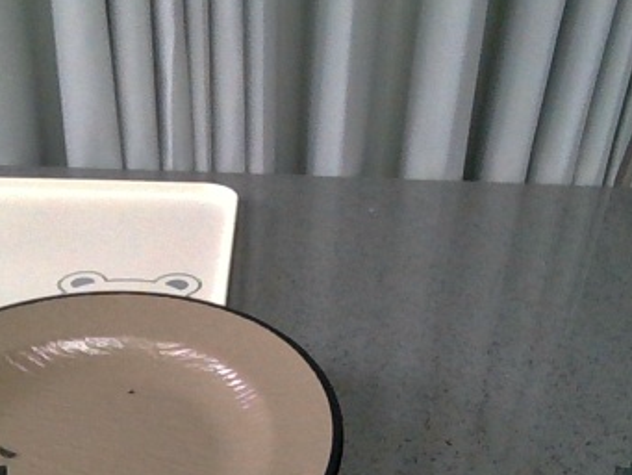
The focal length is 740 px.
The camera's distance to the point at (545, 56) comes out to 0.709 metres.
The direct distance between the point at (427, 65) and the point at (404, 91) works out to 0.036 metres.
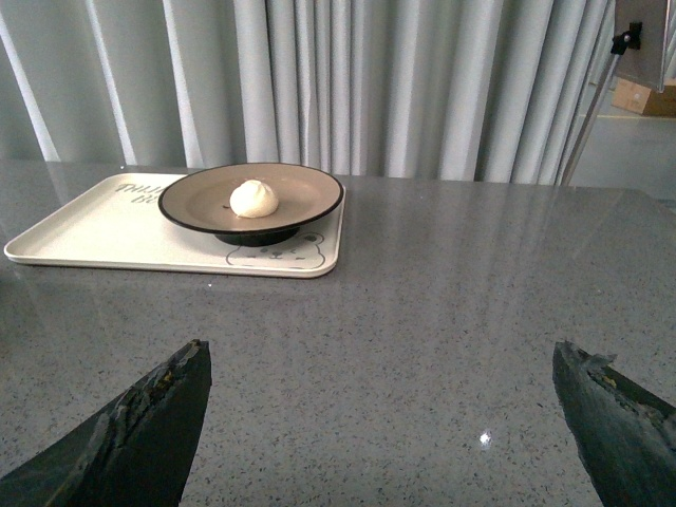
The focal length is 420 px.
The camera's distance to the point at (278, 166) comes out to 0.612 metres.
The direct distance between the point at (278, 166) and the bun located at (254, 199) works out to 0.128 metres.
